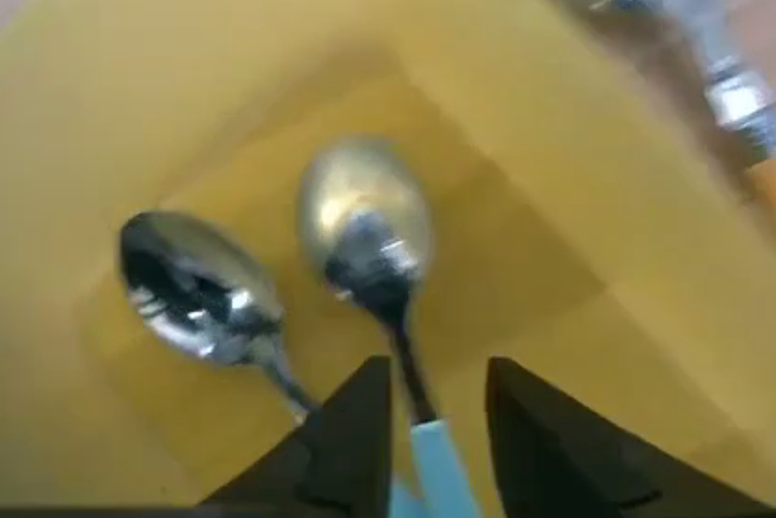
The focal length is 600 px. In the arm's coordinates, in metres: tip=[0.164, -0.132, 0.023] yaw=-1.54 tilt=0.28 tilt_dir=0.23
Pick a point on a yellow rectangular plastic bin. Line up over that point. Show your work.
Yellow rectangular plastic bin: at (8, 290)
Spot straight below the gripper: (436, 343)
Error right in the picture ≈ -0.108 m
Error up in the picture ≈ 0.013 m
Picture right, in the arm's axes = (cos(yaw), sin(yaw)) = (cos(-1.54), sin(-1.54)) = (0.031, -1.000)
Picture up, in the arm's axes = (-sin(yaw), cos(yaw)) = (1.000, 0.031)
Move = error right * picture right + error up * picture up = -0.108 * (0.031, -1.000) + 0.013 * (1.000, 0.031) = (0.010, 0.108) m
Target = tip + move = (0.164, -0.132) + (0.010, 0.108) = (0.174, -0.024) m
Length of the move = sqrt(0.010^2 + 0.108^2) = 0.108 m
Lined up before the move (within 0.02 m)? 0.108 >= 0.02, so no
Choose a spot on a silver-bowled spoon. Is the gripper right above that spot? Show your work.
Silver-bowled spoon: at (379, 255)
Spot straight below the gripper: (436, 343)
Error right in the picture ≈ -0.012 m
Error up in the picture ≈ 0.022 m
Picture right, in the arm's axes = (cos(yaw), sin(yaw)) = (cos(-1.54), sin(-1.54)) = (0.031, -1.000)
Picture up, in the arm's axes = (-sin(yaw), cos(yaw)) = (1.000, 0.031)
Move = error right * picture right + error up * picture up = -0.012 * (0.031, -1.000) + 0.022 * (1.000, 0.031) = (0.022, 0.013) m
Target = tip + move = (0.164, -0.132) + (0.022, 0.013) = (0.186, -0.119) m
Length of the move = sqrt(0.022^2 + 0.013^2) = 0.026 m
Lined up (within 0.02 m)? 0.026 >= 0.02, so no
